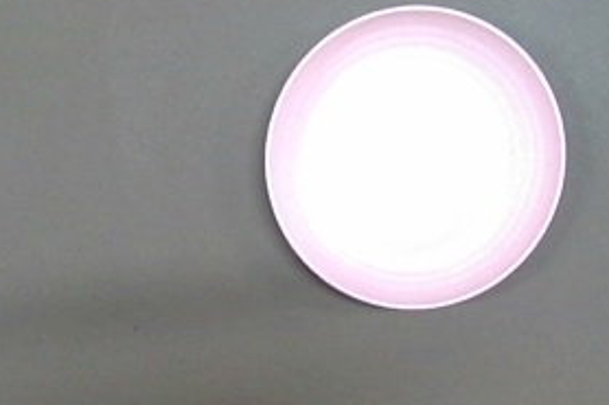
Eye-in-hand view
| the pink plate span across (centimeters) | 19.8 |
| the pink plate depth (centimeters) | 56.9 |
